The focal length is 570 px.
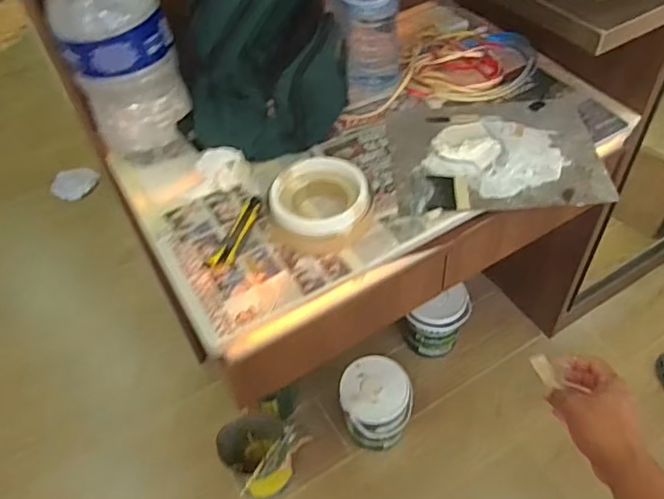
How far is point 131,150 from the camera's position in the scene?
1.061 m

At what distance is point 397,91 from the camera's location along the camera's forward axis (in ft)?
3.806

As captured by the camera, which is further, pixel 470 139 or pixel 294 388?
pixel 294 388

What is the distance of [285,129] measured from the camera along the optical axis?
1011 millimetres

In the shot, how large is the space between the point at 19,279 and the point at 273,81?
1608mm

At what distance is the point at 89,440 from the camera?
69.38 inches

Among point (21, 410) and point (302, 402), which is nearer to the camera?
point (302, 402)

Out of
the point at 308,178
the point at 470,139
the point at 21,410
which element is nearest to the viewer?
the point at 308,178

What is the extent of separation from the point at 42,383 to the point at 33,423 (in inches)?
5.59

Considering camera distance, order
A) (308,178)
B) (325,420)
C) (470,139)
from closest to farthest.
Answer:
(308,178) < (470,139) < (325,420)

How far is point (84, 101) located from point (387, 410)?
97.1 cm

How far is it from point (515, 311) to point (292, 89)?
107.2 cm

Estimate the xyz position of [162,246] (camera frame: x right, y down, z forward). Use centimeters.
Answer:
(-29.1, -0.6, 98.1)

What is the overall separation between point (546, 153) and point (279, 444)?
858mm

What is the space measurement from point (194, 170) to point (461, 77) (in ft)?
2.037

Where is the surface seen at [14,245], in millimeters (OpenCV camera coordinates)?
(-1229, -16, 2214)

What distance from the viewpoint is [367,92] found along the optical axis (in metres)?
1.224

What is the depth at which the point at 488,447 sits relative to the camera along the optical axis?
1489 mm

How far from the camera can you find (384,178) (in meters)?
1.037

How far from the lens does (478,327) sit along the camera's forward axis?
172.1 cm

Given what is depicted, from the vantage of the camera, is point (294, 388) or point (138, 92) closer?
point (138, 92)

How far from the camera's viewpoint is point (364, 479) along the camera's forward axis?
1493mm

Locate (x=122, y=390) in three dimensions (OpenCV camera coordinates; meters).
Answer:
(-0.683, 0.459, 1.867)
